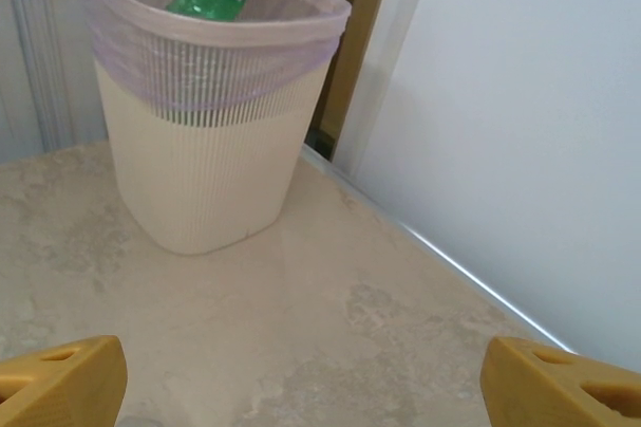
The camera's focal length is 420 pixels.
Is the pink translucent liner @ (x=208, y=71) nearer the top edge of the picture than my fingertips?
yes
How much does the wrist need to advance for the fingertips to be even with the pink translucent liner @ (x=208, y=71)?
30 centimetres
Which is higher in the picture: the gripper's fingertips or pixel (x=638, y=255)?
pixel (x=638, y=255)
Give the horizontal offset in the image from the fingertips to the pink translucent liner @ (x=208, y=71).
8 centimetres to the left
